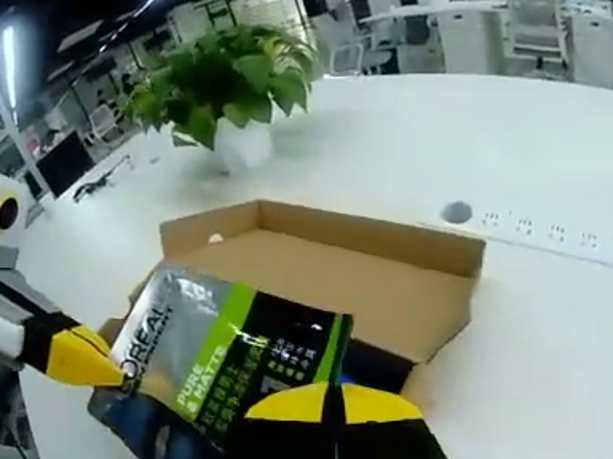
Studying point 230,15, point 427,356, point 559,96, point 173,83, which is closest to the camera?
point 427,356

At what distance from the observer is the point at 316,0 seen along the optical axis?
491.0cm

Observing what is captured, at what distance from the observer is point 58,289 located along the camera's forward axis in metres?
0.602

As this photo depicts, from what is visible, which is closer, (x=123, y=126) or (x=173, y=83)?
(x=173, y=83)

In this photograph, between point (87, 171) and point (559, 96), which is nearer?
point (559, 96)

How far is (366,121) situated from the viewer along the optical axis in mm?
682

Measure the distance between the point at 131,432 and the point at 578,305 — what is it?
371 millimetres

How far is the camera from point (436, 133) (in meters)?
0.558

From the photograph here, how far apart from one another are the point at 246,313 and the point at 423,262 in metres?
0.218

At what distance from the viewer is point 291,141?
2.397ft

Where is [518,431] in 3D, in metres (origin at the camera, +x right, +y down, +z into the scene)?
(0.157, 0.153, 0.182)

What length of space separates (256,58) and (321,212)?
0.308 meters

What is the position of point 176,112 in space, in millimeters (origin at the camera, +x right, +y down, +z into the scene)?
(-238, -213, 554)

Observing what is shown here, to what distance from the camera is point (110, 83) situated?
5.473m

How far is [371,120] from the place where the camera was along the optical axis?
0.687 m

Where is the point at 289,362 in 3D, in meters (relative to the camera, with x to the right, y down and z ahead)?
(-0.008, 0.058, 0.139)

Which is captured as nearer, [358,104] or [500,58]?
[358,104]

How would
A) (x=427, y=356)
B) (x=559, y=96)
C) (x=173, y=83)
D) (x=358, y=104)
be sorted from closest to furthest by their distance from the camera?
1. (x=427, y=356)
2. (x=173, y=83)
3. (x=559, y=96)
4. (x=358, y=104)

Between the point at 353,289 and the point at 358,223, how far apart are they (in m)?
0.101

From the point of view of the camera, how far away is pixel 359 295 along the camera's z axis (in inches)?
10.64

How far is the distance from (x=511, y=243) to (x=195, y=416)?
1.129ft

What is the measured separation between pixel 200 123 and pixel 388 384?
47.8cm

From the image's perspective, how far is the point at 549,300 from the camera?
0.253m
